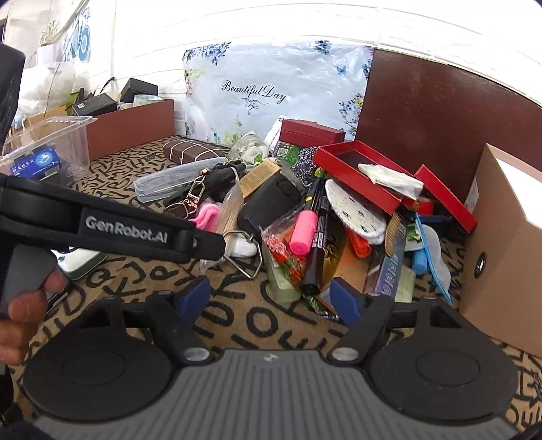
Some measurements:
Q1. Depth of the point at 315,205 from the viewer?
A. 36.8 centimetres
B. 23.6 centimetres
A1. B

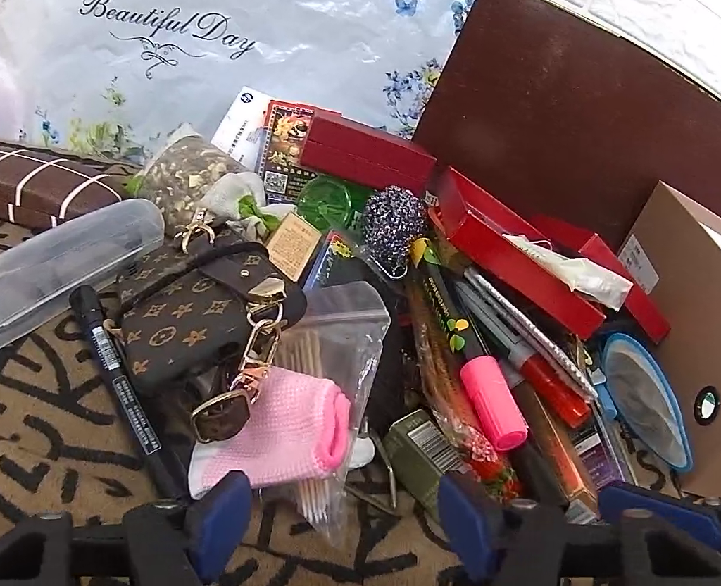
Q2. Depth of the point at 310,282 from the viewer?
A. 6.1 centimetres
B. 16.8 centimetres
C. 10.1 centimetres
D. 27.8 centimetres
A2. D

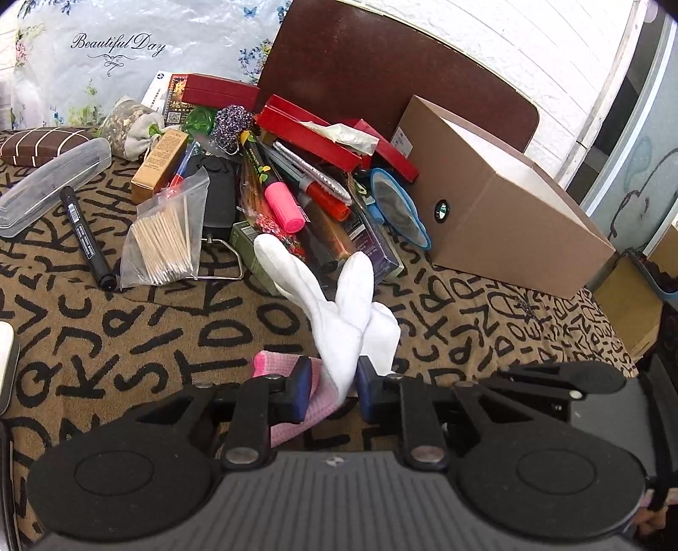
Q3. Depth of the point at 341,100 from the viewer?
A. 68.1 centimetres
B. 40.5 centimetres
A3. B

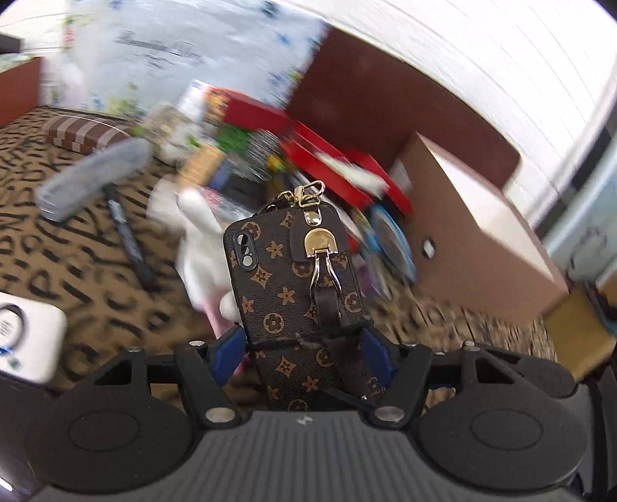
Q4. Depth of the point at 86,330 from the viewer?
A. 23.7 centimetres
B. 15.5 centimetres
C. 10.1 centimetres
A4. B

